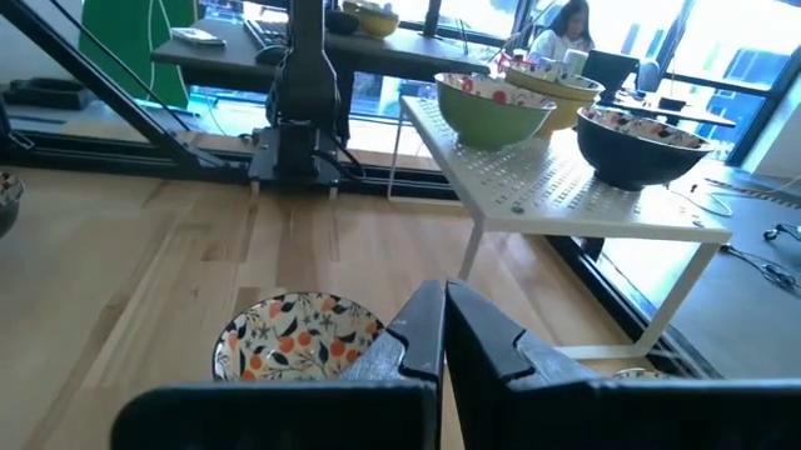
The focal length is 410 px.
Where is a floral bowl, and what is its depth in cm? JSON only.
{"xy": [496, 113], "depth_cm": 35.6}
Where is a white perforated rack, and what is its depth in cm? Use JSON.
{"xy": [527, 186], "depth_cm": 34.0}
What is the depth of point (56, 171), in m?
0.510
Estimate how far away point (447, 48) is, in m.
1.180
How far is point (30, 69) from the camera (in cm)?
270.7
